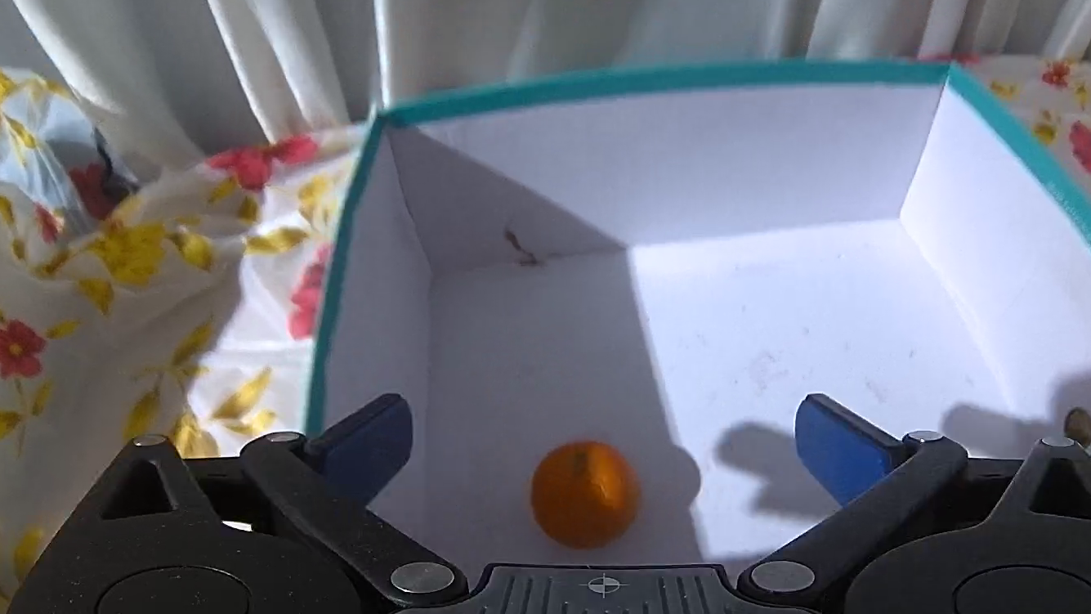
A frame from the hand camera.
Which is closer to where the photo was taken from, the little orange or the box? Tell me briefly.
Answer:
Going with the little orange.
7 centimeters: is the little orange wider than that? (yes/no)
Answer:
No
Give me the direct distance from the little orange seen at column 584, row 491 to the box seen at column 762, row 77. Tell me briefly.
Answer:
About 19.4 centimeters.
